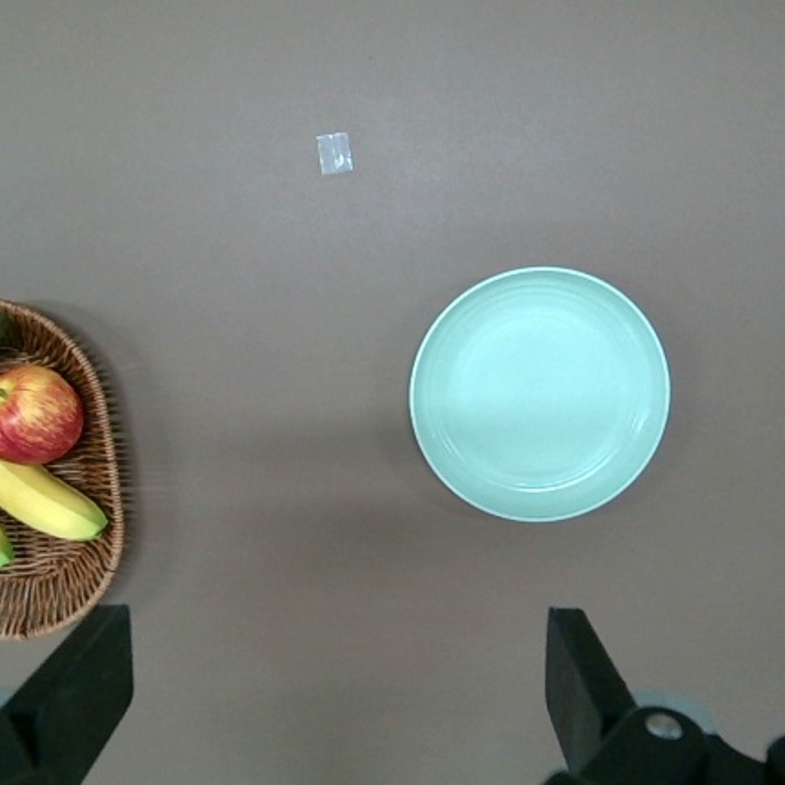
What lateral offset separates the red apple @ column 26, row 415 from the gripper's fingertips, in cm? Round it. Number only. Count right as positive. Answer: -25
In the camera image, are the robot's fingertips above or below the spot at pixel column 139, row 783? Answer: above
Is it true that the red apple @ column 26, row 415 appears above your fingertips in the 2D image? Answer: yes
